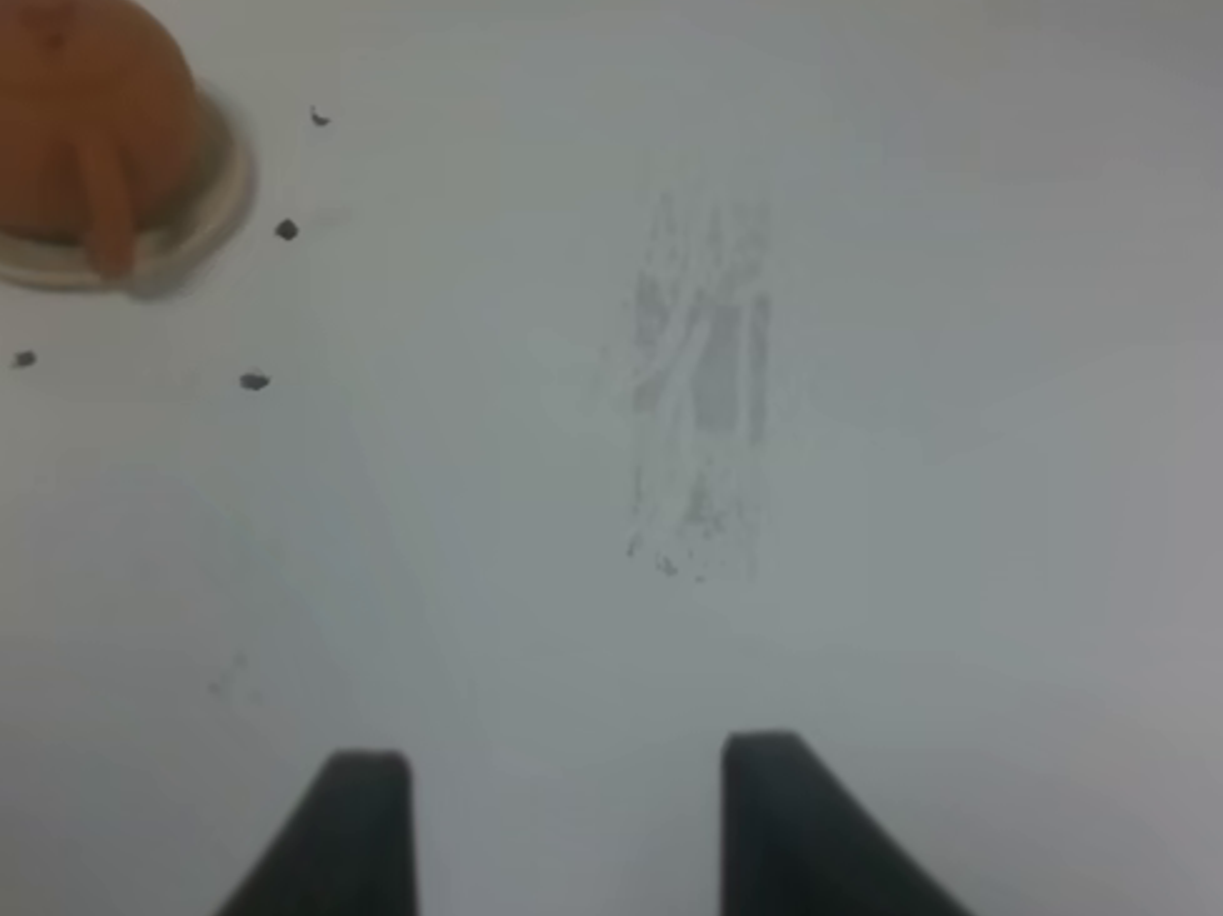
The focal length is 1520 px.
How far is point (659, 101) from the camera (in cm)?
57.3
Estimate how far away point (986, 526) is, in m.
0.46
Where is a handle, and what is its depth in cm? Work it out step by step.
Location: (108, 239)
Endpoints: (98, 134), (115, 278)
Size in pixels = sqrt((115 - 98)^2 + (278 - 134)^2) = 145 px
Real size ≈ 4.5 cm
Distance = focal length * real size / size in pixels = 1520 * 4.5 / 145 = 47.2 cm
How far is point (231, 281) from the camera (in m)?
0.50
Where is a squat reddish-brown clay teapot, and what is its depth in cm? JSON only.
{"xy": [53, 93], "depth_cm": 45.4}
